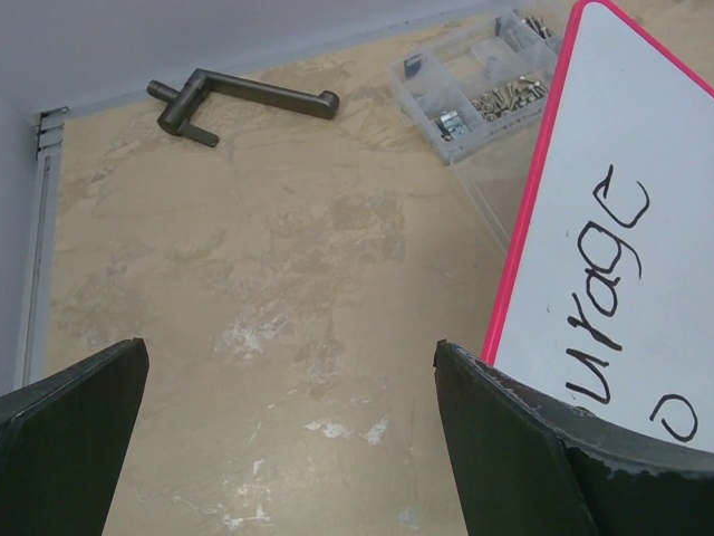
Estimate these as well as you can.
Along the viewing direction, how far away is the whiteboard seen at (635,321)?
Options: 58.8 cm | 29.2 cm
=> 29.2 cm
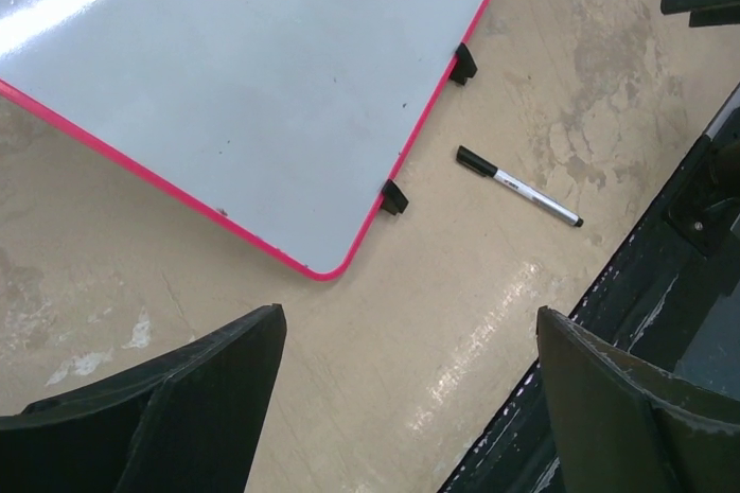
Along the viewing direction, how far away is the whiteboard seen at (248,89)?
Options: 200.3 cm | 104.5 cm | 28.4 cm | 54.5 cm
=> 28.4 cm
